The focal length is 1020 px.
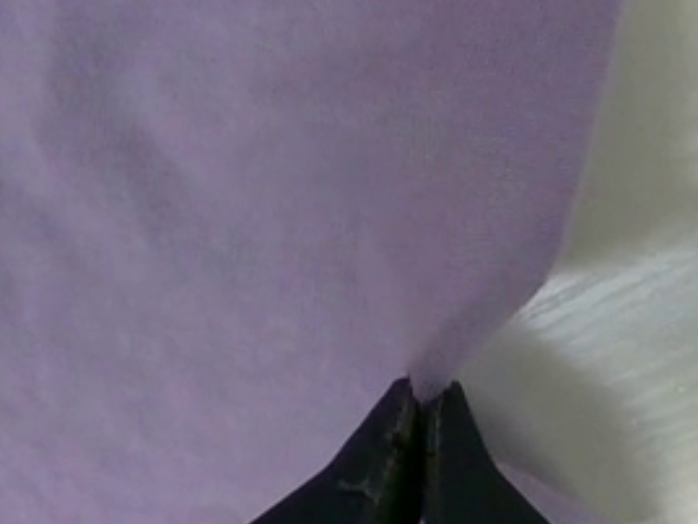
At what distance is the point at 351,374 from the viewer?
0.570 feet

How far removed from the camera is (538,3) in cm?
13.6

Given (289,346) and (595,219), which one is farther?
(289,346)

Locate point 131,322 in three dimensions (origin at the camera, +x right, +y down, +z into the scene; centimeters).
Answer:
(-3.6, 1.0, 17.8)

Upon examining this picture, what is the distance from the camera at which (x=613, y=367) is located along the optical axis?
0.16m

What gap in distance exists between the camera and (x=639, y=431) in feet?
0.55

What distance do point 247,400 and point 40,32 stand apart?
0.227ft

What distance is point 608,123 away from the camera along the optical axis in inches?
5.59

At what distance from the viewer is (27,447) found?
19.8 centimetres

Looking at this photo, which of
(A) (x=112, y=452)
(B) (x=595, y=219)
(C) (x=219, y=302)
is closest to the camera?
(B) (x=595, y=219)

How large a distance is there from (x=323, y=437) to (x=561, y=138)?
2.77 inches

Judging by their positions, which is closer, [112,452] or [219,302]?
[219,302]

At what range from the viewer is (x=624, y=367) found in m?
0.16

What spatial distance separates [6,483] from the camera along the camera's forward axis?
0.668 feet

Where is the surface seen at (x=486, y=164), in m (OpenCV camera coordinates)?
(0.020, -0.014, 0.150)

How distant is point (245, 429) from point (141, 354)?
0.074 ft

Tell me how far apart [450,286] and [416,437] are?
41mm

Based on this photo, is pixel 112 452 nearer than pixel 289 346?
No

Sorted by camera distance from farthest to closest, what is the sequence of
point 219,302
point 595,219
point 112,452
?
point 112,452 > point 219,302 > point 595,219

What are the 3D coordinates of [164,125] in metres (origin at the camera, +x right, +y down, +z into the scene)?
(-0.027, -0.021, 0.158)

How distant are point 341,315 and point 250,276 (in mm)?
16

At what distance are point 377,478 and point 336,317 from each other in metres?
0.06

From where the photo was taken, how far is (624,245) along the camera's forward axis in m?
0.15
